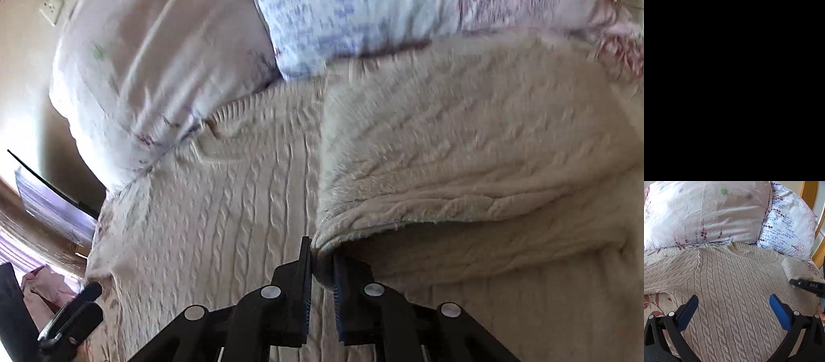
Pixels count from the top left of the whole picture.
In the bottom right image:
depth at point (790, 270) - 9.4 inches
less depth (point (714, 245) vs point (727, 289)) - Point (727, 289)
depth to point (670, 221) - 6.6 inches
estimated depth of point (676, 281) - 6.4 inches
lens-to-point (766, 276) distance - 9.1 inches
